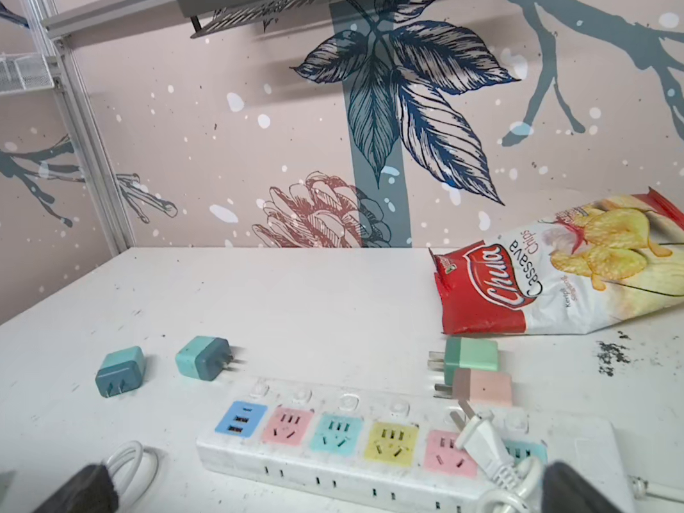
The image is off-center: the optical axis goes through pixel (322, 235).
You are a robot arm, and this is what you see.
Give the position of the teal cube-shaped plastic plug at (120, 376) in the camera frame (x right, y down, z forward), in mm. (-219, 140, 461)
Give the power strip's location relative to the fingertip point as (x, y, z) in mm; axes follow the camera with x right, y down, z forward. (23, 91, 219)
